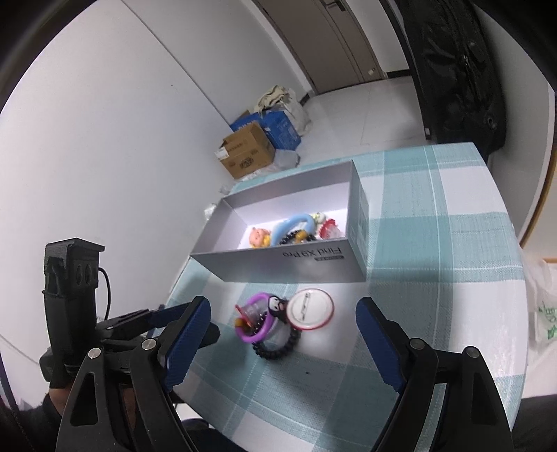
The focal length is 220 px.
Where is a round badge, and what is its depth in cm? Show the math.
Pixel: (310, 309)
Edges: (286, 309), (333, 309)
Size in the image = 333 - 286 = 47 px
Real size ~ 4.2 cm
Depth = focal length * real size / size in the image = 220 * 4.2 / 47 = 19.7 cm
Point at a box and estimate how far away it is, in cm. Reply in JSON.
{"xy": [331, 190], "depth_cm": 22.7}
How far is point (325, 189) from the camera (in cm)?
22.8
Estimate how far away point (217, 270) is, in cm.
24.7
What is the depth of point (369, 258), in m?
0.188
